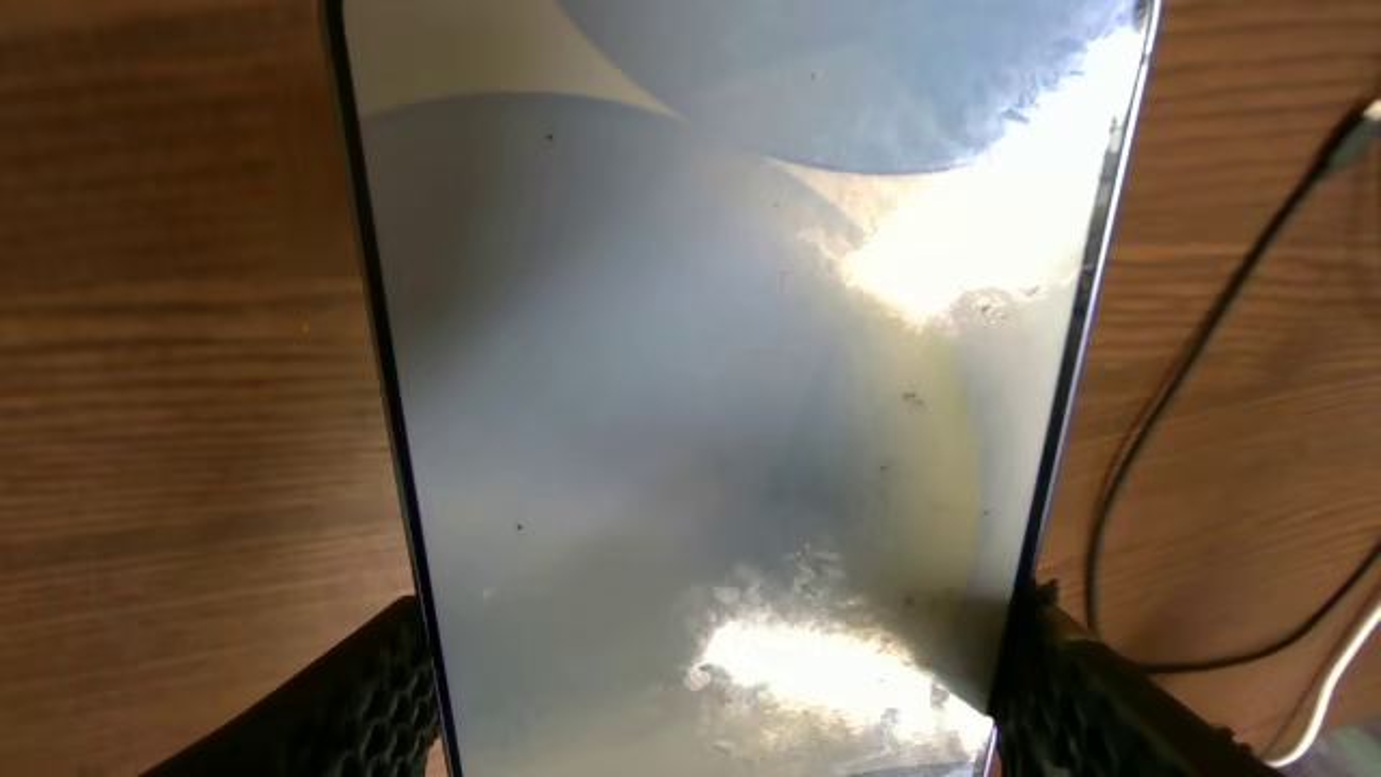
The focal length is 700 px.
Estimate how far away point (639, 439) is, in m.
0.079
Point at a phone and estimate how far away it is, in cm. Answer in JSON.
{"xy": [736, 214], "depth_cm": 7.0}
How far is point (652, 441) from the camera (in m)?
0.079
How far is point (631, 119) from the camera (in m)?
0.067
